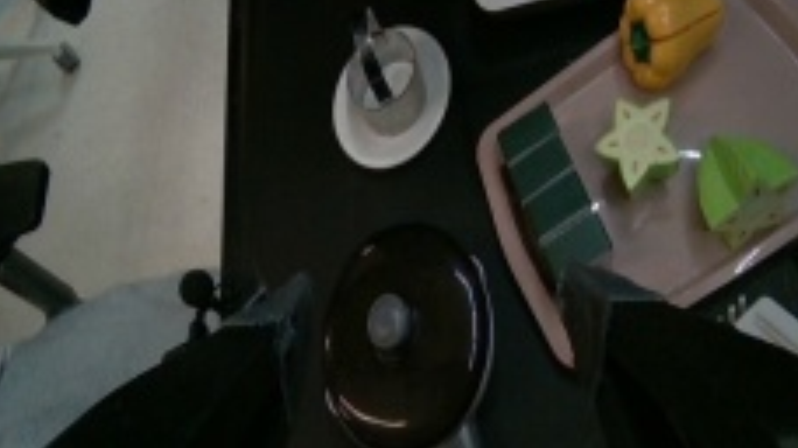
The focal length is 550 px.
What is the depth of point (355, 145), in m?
0.458
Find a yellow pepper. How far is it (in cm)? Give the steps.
Position in the image: (670, 22)
Opposite edges: (621, 36), (715, 36)
Size in the image = 715 - 621 = 94 px
Physical size ~ 6.0 cm
Distance = focal length * physical size / size in the image = 550 * 6.0 / 94 = 35.1 cm
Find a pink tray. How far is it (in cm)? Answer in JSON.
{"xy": [719, 92], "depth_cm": 36.5}
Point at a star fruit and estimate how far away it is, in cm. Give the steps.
Position in the image: (638, 141)
Opposite edges: (596, 150), (669, 141)
Size in the image = sqrt((669 - 596)**2 + (150 - 141)**2) = 74 px
Physical size ~ 4.4 cm
Distance = focal length * physical size / size in the image = 550 * 4.4 / 74 = 32.7 cm
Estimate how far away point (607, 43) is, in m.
0.399
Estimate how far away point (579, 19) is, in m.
0.426
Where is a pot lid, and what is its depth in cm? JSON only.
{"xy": [400, 337], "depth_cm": 32.7}
